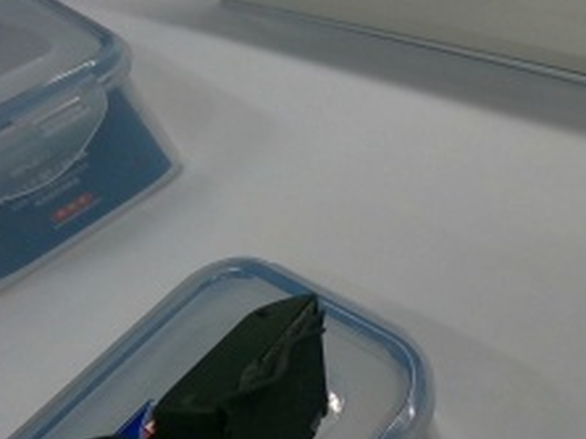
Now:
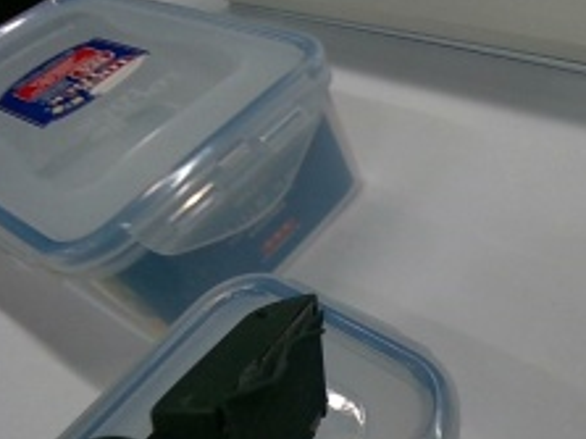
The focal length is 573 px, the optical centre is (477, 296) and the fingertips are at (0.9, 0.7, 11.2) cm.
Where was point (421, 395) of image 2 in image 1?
[397, 374]
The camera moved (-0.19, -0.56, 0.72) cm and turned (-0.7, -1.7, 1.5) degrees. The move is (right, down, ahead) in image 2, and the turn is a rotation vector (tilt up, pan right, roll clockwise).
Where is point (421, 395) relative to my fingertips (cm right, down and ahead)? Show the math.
Match in image 1: (397, 374)
Lens distortion: small
Corrected for the turn = (397, 374) rotated by (0.7, 1.7, -1.5) degrees = (416, 368)
Parallax in y = 368 - 395 = -27 px
Pixels from centre = 368 - 296 = 72 px
Depth = (focal length · move down - pixels from centre · move ahead) / parallax = (573 · (-0.56) - 72 · 0.72) / (-27) = (-320.88 - 51.84) / (-27) = -372.72 / (-27) = 13.8 cm
Right of the camera = (x - centre x) · depth / focal length = (421 - 477) · 13.8 / 573 = -1.3 cm
Down from the camera = (y - centre y) · depth / focal length = (395 - 296) · 13.8 / 573 = 2.4 cm
Offset = (right, down, depth) - fingertips = (-1.3, 2.4, 13.8) - (0.9, 0.7, 11.2) = (-2.2, 1.7, 2.6) cm
Would the fingertips close on that exact spot? no
